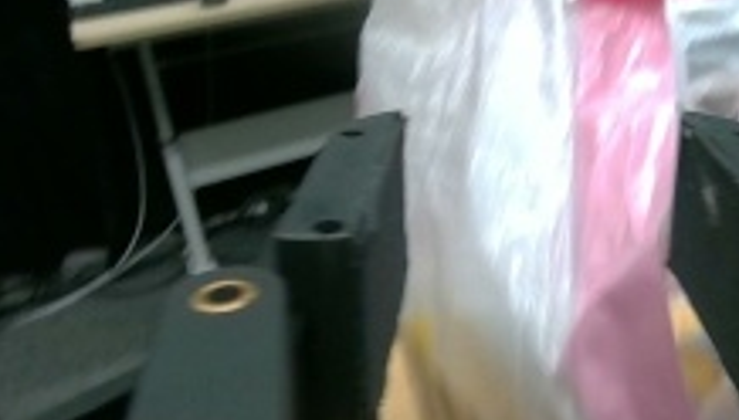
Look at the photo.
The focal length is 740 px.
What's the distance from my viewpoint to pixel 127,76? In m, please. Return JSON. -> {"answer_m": 1.91}
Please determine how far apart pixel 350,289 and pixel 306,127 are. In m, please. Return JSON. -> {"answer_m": 1.94}
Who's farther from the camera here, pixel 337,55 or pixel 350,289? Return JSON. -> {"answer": "pixel 337,55"}
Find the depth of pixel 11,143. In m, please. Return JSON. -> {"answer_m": 1.98}
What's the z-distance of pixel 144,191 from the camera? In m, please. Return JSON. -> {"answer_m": 2.03}
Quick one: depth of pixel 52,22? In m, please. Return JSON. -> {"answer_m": 1.91}
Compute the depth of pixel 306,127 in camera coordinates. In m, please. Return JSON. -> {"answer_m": 2.00}
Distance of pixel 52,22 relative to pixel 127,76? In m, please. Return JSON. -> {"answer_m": 0.23}
